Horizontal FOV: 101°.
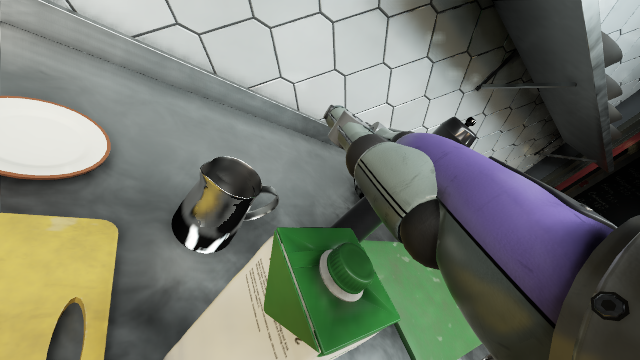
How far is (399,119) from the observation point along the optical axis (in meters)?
0.948

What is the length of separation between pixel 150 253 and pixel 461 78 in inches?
39.21

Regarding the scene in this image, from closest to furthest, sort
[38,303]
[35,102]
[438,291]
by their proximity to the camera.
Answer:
1. [38,303]
2. [35,102]
3. [438,291]

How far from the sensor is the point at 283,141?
27.98 inches

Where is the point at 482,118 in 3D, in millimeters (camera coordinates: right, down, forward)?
(686, -260, 1130)

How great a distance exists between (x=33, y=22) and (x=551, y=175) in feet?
7.490

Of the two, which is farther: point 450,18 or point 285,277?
point 450,18

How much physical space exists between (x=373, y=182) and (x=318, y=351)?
0.078 m

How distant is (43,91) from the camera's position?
38.0 cm

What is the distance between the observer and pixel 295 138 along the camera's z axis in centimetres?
76.7

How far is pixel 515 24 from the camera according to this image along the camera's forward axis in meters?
0.736

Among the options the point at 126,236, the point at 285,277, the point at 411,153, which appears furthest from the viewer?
the point at 126,236

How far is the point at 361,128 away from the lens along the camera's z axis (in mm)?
135

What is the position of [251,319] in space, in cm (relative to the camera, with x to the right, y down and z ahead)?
(-4.0, 8.1, 15.5)

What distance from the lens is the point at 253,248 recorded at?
0.413 metres

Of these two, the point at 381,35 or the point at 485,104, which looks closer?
the point at 381,35

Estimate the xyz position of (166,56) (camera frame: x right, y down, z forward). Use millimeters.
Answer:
(-306, -246, 534)

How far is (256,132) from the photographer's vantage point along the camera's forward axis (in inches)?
25.92

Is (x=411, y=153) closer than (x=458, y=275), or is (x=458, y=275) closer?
(x=458, y=275)

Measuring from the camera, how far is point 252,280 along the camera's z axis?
0.160 metres

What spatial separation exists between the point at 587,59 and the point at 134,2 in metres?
0.946

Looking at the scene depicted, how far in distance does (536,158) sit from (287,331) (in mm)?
2078

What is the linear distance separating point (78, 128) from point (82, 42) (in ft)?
0.728
